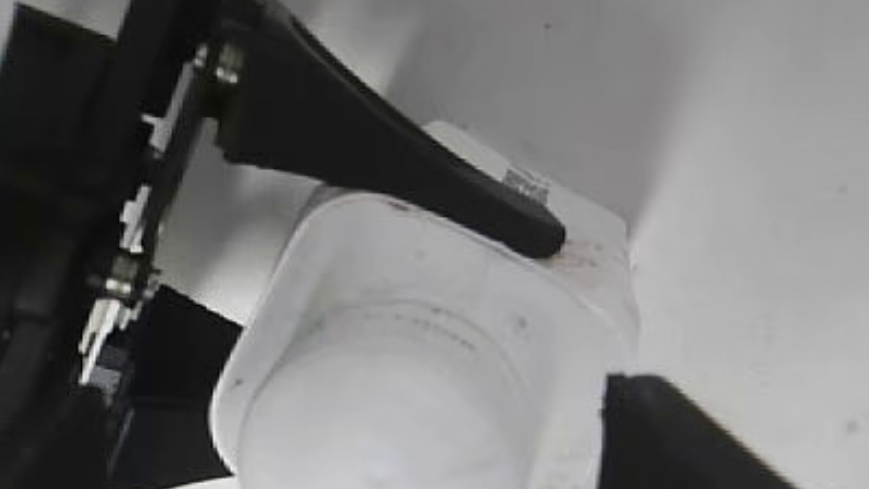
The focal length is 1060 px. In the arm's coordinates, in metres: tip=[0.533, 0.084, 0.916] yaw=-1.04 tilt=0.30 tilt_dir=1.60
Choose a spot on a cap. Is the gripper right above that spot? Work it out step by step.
Cap: at (383, 457)
Going straight down, the gripper lands at: (387, 394)
Gap right in the image ~ 0.000 m
Gap up in the image ~ -0.008 m
Image right, in the arm's axes = (cos(yaw), sin(yaw)) = (cos(-1.04), sin(-1.04)) = (0.506, -0.862)
Image up, in the arm's axes = (-sin(yaw), cos(yaw)) = (0.862, 0.506)
Move = gap right * image right + gap up * image up = 0.000 * (0.506, -0.862) + (-0.008) * (0.862, 0.506) = (-0.007, -0.004) m
New position = tip + move = (0.533, 0.084) + (-0.007, -0.004) = (0.526, 0.080) m
Distance to move = sqrt((-0.007)**2 + (-0.004)**2) = 0.008 m
Lined up (within 0.02 m)? 0.008 < 0.02, so yes
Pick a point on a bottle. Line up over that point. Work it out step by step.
Bottle: at (557, 277)
Going straight down, the gripper lands at: (387, 394)
Gap right in the image ~ 0.019 m
Gap up in the image ~ 0.006 m
Image right, in the arm's axes = (cos(yaw), sin(yaw)) = (cos(-1.04), sin(-1.04)) = (0.506, -0.862)
Image up, in the arm's axes = (-sin(yaw), cos(yaw)) = (0.862, 0.506)
Move = gap right * image right + gap up * image up = 0.019 * (0.506, -0.862) + 0.006 * (0.862, 0.506) = (0.015, -0.013) m
New position = tip + move = (0.533, 0.084) + (0.015, -0.013) = (0.548, 0.071) m
Distance to move = sqrt(0.015**2 + (-0.013)**2) = 0.01985 m
Already lined up (within 0.02 m)? 0.01985 < 0.02, so yes
